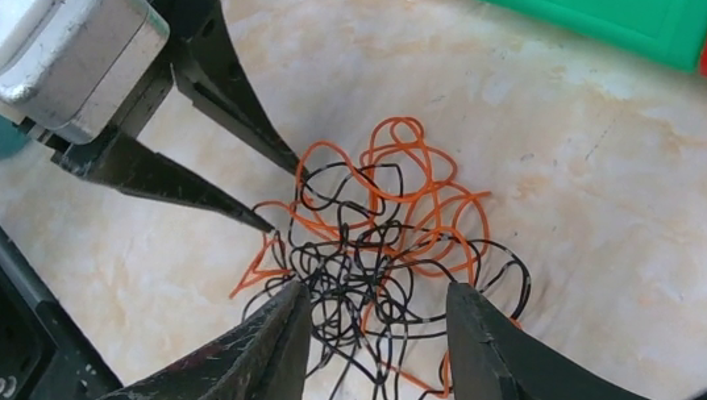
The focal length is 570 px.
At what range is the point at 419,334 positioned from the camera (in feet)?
0.833

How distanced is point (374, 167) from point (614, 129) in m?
0.119

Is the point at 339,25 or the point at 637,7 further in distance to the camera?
the point at 339,25

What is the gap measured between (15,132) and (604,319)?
0.474 metres

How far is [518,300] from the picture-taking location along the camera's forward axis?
0.773 ft

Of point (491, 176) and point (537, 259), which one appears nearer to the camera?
point (537, 259)

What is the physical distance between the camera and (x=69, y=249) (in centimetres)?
42.0

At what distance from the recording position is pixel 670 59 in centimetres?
20.6

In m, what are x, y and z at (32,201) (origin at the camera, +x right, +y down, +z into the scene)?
(-0.254, 0.002, 0.470)

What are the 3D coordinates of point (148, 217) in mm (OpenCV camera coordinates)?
(-134, 12, 386)

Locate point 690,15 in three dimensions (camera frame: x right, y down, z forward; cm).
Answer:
(12.0, -6.6, 19.4)

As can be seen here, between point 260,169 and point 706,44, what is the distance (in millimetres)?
239

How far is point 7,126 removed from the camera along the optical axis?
478 mm

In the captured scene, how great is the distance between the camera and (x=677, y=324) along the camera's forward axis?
0.200 metres

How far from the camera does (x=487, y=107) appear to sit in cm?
27.6

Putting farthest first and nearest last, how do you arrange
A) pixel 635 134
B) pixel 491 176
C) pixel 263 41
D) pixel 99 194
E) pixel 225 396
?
pixel 99 194 > pixel 263 41 > pixel 491 176 > pixel 635 134 > pixel 225 396

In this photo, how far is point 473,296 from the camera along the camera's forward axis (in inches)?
4.96

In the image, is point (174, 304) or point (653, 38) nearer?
point (653, 38)

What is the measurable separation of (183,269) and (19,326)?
143mm

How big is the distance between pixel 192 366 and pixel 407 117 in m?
0.228

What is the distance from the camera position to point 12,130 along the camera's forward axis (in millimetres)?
484

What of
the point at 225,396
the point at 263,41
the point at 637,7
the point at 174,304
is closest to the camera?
the point at 225,396

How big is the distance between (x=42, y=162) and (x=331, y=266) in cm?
31.4
